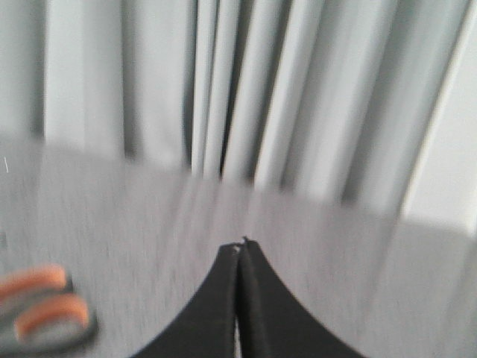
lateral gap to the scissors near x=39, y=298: Left: 6 in.
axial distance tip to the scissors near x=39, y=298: 4 in.
